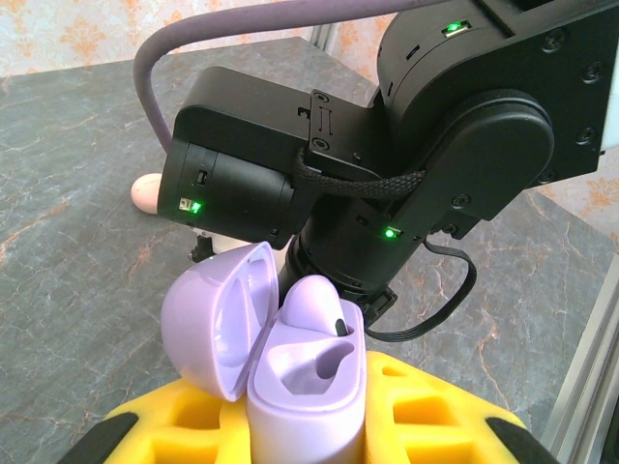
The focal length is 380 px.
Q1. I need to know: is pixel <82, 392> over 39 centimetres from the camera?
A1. no

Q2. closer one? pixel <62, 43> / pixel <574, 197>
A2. pixel <62, 43>

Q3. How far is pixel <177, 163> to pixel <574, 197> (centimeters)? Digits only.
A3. 69.5

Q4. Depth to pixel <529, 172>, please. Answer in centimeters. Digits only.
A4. 11.9

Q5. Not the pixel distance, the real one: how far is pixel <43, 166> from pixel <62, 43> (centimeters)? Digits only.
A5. 22.5

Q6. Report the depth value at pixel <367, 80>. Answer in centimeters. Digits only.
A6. 74.4

